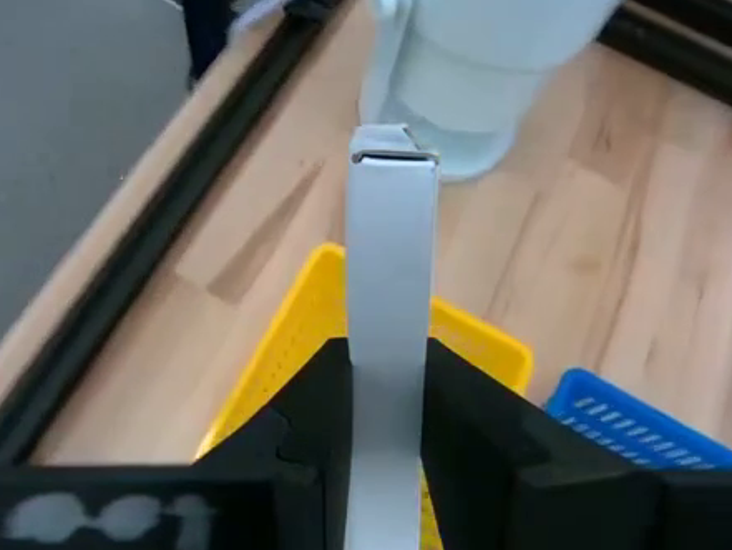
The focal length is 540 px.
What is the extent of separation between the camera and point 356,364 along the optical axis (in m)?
0.09

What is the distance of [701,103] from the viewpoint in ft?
1.27

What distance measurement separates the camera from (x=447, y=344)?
0.865 feet

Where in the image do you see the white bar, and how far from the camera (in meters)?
(389, 326), 0.091 meters

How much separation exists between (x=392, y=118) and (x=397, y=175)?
24.6cm

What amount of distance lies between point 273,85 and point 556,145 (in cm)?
18.6

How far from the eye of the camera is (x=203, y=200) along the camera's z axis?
30.2 cm

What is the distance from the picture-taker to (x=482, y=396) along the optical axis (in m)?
0.08

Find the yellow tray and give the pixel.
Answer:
[286, 349]

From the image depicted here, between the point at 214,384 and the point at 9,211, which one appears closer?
the point at 214,384

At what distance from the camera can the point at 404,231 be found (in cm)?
8.6

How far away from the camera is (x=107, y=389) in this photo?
10.29 inches

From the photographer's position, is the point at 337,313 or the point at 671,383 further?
the point at 671,383

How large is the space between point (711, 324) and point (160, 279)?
323 millimetres

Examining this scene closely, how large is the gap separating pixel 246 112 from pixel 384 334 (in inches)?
10.11

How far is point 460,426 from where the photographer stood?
76 millimetres

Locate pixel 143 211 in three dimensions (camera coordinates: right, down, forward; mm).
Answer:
(-118, -33, 278)

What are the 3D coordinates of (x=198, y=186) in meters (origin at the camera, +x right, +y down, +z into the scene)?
(-0.093, -0.049, 0.292)

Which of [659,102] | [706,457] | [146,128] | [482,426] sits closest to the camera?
[482,426]
